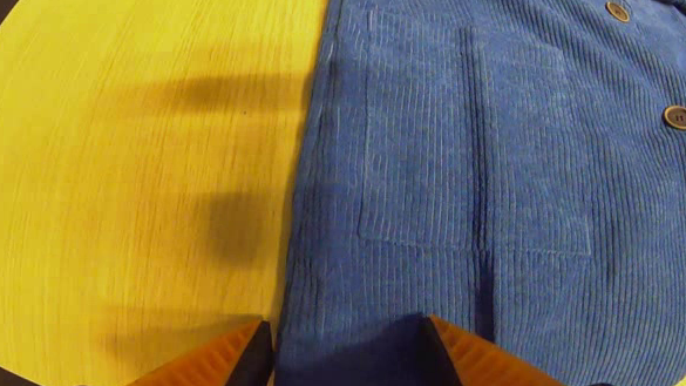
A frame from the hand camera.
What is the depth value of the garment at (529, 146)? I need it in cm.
16.9cm
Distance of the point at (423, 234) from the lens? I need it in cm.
15.9cm
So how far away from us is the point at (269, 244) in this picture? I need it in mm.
161mm
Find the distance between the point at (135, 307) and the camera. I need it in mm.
153mm
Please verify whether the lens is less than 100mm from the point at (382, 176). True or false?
False
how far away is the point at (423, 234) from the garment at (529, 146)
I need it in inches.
3.0in
